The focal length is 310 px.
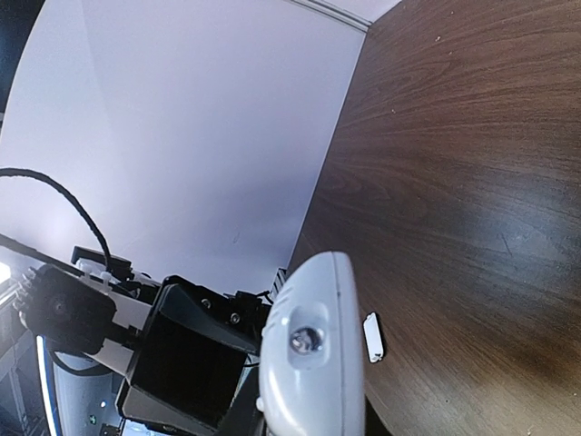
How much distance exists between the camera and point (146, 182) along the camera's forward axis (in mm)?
721

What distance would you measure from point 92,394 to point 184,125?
19.742ft

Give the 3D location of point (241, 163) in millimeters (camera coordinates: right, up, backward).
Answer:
(-135, 132, -755)

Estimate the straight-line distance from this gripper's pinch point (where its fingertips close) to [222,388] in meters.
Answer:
0.084

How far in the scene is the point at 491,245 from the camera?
0.737 ft

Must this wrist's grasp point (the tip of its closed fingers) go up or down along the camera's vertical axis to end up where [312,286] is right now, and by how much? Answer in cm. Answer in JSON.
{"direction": "up", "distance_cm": 4.1}

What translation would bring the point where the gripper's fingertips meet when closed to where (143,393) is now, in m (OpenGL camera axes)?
(-0.080, -0.038, -0.037)

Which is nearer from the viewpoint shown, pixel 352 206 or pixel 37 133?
pixel 352 206

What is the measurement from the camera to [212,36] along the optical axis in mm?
677

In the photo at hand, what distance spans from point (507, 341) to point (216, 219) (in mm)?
703

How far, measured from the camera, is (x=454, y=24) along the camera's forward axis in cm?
33.6

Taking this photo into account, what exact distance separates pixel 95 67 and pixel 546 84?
90.0cm

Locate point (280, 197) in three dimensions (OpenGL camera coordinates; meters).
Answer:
(-0.036, 0.048, -0.791)

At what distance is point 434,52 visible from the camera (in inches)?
14.84

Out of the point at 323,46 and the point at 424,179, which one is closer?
the point at 424,179

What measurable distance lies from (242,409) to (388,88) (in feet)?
1.779

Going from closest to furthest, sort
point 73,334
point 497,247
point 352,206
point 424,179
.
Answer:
point 73,334 → point 497,247 → point 424,179 → point 352,206

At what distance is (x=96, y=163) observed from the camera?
68.3 centimetres

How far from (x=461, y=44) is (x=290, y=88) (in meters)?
0.492

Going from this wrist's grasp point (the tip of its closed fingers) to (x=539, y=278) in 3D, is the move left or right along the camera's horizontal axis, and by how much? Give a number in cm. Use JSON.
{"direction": "right", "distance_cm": 17.5}

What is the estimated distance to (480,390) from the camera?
0.184 meters

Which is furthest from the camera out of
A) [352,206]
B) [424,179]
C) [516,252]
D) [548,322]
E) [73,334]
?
[352,206]

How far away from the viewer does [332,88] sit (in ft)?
2.486

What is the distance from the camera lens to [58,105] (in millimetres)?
621

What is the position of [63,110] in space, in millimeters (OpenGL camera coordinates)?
(-620, 283, -628)

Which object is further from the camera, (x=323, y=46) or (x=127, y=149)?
(x=323, y=46)

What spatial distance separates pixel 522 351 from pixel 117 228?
0.857 meters
